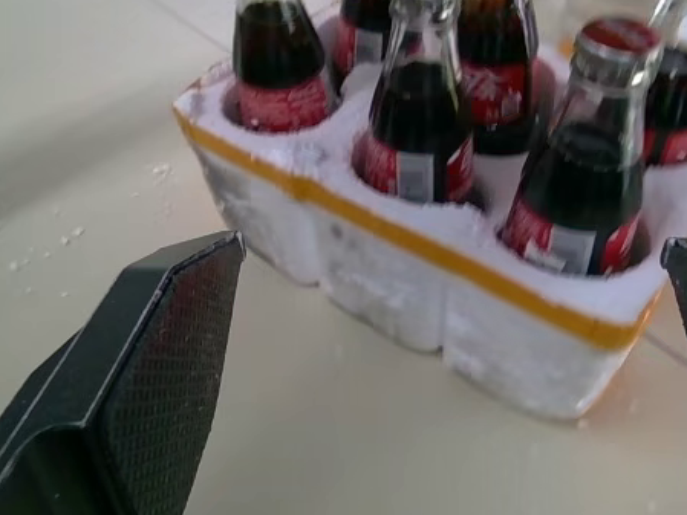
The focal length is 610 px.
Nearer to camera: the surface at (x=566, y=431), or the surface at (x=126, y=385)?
the surface at (x=126, y=385)
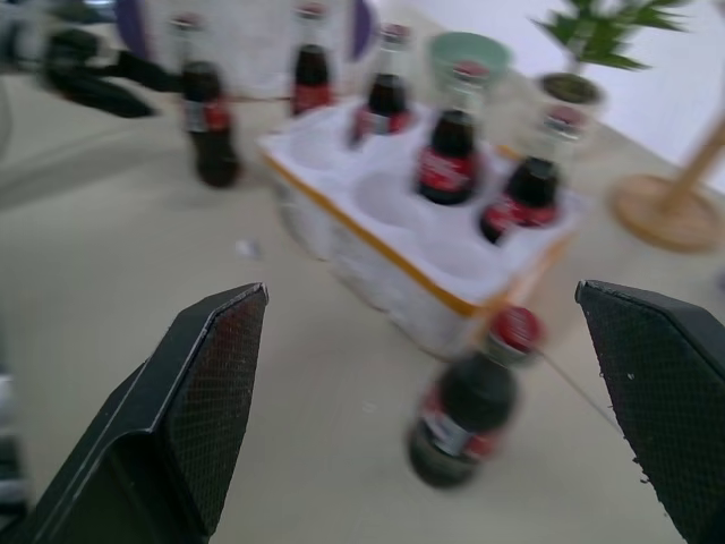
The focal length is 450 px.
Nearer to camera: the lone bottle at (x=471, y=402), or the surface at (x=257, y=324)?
the surface at (x=257, y=324)
